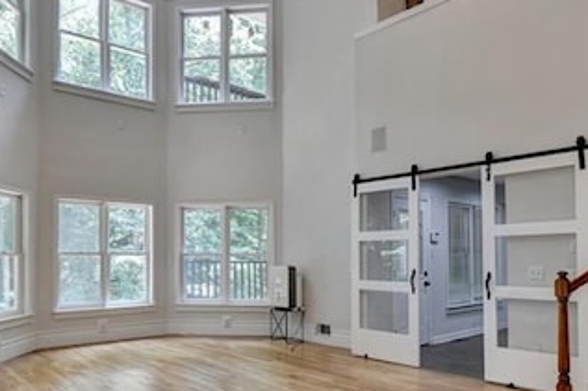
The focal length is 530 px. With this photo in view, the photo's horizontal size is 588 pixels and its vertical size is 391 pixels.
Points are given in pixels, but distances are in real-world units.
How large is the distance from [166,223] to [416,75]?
13.2ft

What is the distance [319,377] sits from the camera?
5.25 metres

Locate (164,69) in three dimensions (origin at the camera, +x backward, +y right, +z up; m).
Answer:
(-7.99, -2.02, 1.91)

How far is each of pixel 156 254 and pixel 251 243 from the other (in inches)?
56.1

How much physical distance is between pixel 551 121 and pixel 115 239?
544 cm

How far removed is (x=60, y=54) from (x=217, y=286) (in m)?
3.93

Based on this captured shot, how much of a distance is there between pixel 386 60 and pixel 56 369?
5.11 meters

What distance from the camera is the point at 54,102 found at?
6.75m

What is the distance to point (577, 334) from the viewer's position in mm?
4644

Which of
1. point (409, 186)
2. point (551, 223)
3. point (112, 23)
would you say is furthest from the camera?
point (112, 23)

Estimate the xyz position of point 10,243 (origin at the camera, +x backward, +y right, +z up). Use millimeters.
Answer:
(-5961, -3449, -583)

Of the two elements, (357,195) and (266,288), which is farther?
(266,288)

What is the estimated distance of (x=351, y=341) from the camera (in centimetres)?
660

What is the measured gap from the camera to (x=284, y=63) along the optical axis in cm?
797

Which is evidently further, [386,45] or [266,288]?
[266,288]

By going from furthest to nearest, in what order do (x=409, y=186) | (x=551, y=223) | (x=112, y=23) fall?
(x=112, y=23), (x=409, y=186), (x=551, y=223)

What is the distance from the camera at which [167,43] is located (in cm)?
805

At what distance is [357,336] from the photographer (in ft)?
21.1

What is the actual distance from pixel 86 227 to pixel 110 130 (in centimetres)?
142

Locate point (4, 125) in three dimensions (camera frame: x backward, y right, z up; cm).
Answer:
(-581, -338, 82)

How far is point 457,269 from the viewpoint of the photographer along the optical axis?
26.6 feet

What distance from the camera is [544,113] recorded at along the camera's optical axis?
16.6 ft

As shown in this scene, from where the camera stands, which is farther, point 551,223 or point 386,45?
point 386,45
